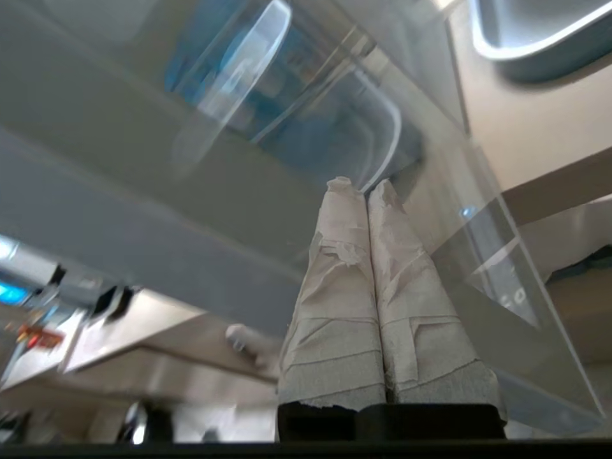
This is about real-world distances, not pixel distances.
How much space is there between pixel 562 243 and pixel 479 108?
0.341 metres

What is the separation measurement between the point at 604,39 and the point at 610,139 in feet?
0.408

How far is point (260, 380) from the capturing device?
1584 millimetres

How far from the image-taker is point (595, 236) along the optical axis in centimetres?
70.3

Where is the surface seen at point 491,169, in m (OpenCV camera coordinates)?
(0.237, -0.077, 0.515)

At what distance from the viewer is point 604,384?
3.267ft

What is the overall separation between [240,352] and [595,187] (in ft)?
4.443

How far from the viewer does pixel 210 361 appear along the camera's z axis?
1.482m

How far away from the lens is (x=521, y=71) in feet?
1.690

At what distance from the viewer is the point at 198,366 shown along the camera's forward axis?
1.461m

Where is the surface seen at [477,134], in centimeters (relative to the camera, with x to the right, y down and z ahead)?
(23.9, -13.2, 56.3)

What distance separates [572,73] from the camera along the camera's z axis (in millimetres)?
484

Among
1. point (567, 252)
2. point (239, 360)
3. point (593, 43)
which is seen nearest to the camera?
point (593, 43)

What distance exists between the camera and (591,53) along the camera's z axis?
1.511 ft

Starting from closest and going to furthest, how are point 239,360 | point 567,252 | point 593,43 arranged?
point 593,43, point 567,252, point 239,360

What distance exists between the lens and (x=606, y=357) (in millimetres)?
984

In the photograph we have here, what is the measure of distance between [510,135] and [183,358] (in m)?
1.243

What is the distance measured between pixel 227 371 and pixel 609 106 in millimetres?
1409

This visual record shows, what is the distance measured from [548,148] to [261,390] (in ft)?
4.878

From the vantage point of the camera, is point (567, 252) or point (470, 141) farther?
point (567, 252)

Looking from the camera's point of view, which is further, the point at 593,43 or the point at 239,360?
the point at 239,360

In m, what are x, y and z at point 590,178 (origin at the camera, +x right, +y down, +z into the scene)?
(0.323, -0.058, 0.451)

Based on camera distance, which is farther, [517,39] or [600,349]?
[600,349]
